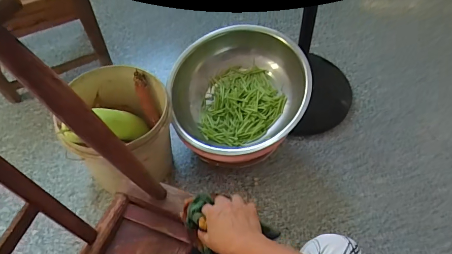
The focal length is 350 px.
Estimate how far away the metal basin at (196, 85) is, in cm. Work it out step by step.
Opposite edges: (167, 90), (311, 90)
Real span ≈ 37.6 cm
Apparent span = 311 − 167 = 144 px
Depth = focal length × real span / apparent span = 350 × 37.6 / 144 = 91.4 cm
